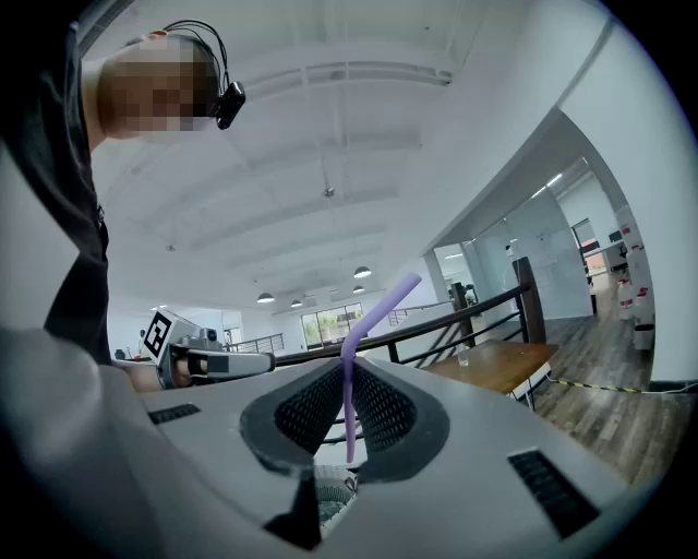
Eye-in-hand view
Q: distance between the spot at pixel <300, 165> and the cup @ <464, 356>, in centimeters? 325.7 centimeters
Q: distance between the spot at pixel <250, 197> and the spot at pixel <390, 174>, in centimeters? 289.9 centimeters
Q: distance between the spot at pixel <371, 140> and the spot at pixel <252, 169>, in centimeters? 200.2 centimeters
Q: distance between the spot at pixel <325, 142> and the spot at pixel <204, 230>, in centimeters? 342.7 centimeters
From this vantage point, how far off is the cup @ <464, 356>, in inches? 33.4 inches
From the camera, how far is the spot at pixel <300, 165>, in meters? 2.413 meters
